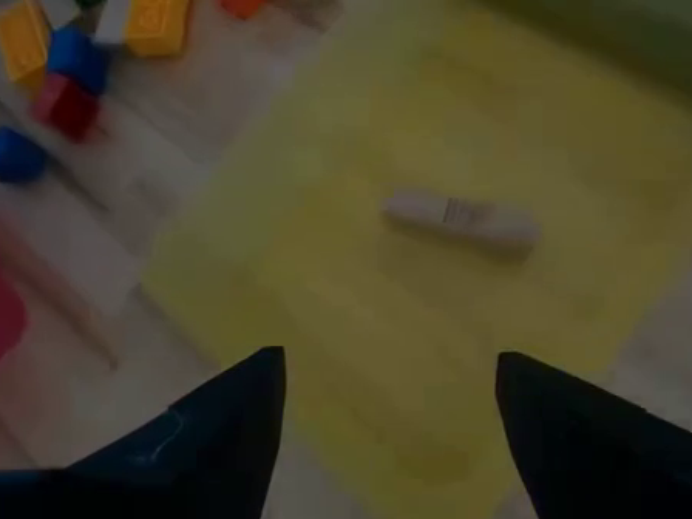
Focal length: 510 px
**Question:** are the fingers sitting to the left of the small red brick at 64,105? Answer in JSON.
**Answer:** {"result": false}

**Question:** To bring the yellow tray at 445,101 to the small red brick at 64,105, should the robot move it toward the left or the right side of the image? Answer in JSON.
**Answer:** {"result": "left"}

